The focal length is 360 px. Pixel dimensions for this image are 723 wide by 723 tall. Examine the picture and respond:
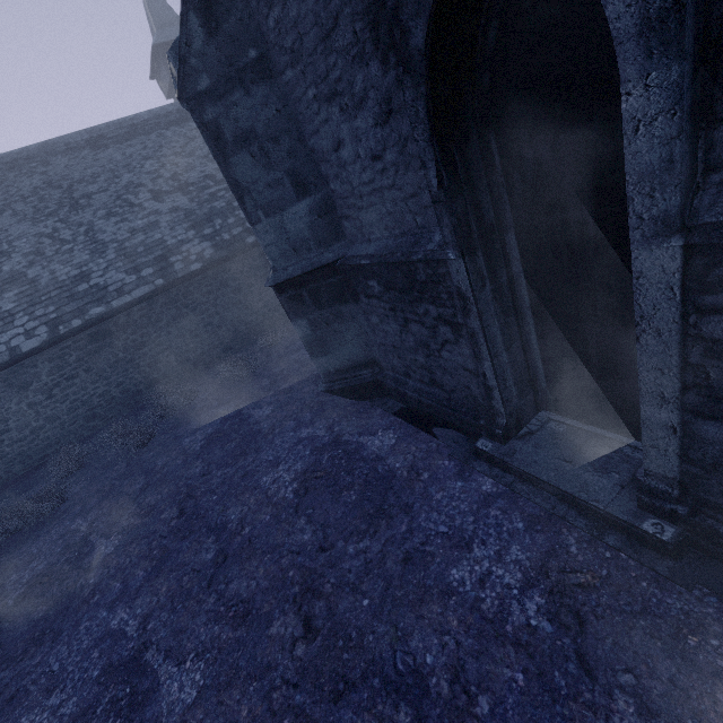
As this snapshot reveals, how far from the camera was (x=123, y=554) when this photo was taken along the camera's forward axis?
17.8ft

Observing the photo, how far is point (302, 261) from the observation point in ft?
17.7

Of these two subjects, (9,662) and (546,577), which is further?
(9,662)

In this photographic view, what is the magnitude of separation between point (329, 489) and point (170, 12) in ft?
112

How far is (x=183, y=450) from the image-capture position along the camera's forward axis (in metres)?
7.60

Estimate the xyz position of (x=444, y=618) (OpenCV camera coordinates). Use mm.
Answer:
(691, 2138, 3008)

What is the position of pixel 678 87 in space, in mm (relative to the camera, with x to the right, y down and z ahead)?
(1438, -1243, 1641)

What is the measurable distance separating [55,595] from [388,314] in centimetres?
624

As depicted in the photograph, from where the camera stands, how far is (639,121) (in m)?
1.75

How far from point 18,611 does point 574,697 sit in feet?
23.4

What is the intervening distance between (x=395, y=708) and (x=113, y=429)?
32.6 ft

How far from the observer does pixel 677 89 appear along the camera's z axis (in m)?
1.64

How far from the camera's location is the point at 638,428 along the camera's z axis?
3.37m

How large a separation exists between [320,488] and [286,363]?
515 cm

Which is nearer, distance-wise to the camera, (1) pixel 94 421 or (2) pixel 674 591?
(2) pixel 674 591

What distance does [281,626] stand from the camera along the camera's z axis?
3500 millimetres

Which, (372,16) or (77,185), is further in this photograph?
(77,185)

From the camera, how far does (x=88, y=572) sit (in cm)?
538

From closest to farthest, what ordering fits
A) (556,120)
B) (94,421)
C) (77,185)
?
(556,120) → (94,421) → (77,185)

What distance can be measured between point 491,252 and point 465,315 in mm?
626

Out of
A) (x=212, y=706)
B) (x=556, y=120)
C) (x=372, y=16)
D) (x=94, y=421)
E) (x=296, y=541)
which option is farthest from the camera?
(x=94, y=421)

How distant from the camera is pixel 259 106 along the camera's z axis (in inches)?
177

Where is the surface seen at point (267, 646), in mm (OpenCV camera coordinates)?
(-884, 2674, 3389)
